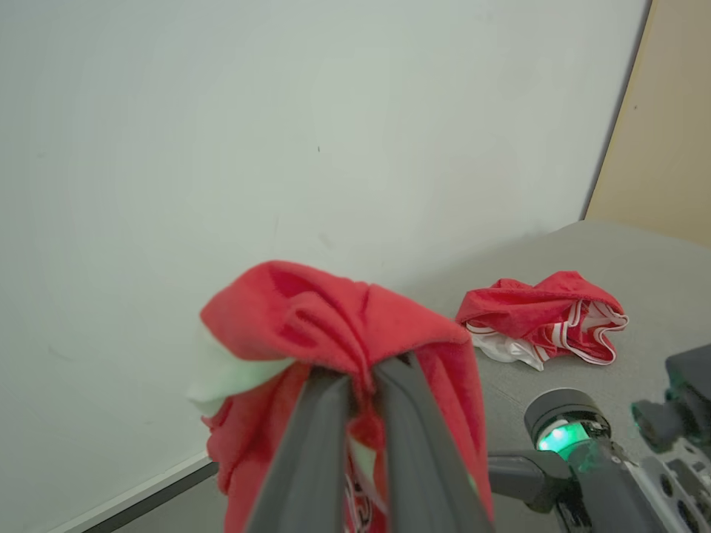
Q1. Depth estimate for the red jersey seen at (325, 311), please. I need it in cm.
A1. 8.2 cm.

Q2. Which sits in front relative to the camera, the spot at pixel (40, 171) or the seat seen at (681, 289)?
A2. Pretty sure it's the spot at pixel (40, 171).

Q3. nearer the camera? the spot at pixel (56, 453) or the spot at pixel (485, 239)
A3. The closer one is the spot at pixel (56, 453).

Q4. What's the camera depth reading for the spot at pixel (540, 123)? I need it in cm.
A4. Close to 105.9 cm.

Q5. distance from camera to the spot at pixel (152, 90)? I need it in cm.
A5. The camera is 42.9 cm from the spot at pixel (152, 90).

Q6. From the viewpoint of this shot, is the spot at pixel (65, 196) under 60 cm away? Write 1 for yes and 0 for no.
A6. 1

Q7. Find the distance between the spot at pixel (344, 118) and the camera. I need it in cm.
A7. Around 62.3 cm.

